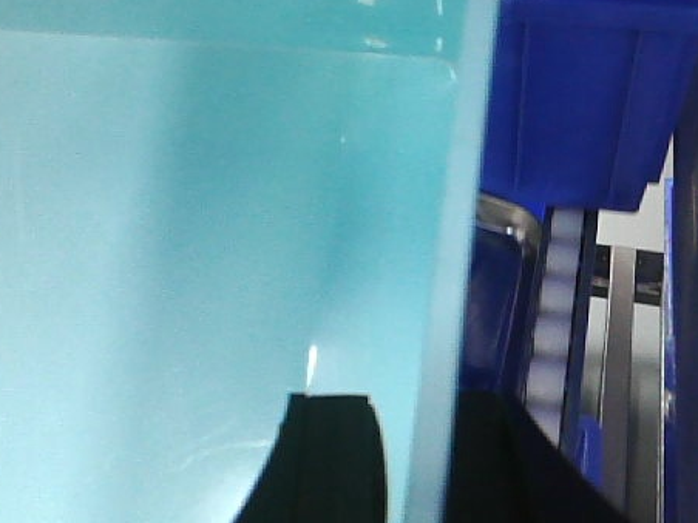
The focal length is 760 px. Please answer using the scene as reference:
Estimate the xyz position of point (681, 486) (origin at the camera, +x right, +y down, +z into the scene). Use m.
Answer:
(0.170, 0.115, 0.386)

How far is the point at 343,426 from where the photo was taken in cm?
10.2

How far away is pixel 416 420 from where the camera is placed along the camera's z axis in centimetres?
9.5

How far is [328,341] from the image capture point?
0.219 meters

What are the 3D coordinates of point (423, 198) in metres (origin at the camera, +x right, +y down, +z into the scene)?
(0.022, -0.019, 0.225)

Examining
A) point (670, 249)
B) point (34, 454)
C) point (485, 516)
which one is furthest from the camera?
point (670, 249)

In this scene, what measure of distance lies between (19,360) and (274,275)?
7.1 centimetres

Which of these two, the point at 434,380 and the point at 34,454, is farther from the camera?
the point at 34,454

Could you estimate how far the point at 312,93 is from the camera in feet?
0.759

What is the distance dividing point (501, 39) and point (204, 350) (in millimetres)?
306

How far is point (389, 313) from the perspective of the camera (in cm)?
21.9

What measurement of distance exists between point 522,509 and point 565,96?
16.55 inches

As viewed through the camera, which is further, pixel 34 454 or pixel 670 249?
pixel 670 249

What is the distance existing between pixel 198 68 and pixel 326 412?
0.156 metres

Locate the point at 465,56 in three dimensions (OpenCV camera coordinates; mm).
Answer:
(19, -34, 125)

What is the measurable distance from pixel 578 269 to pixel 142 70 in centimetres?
38.2

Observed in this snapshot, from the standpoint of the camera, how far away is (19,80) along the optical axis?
0.231 metres

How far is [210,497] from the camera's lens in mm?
215

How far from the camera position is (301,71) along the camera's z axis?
0.772 feet

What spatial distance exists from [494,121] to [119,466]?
353 millimetres

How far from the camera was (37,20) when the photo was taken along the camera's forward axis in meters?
0.239

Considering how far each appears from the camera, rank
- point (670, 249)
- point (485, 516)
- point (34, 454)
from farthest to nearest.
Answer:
1. point (670, 249)
2. point (34, 454)
3. point (485, 516)

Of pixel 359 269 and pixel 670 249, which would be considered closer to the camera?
pixel 359 269
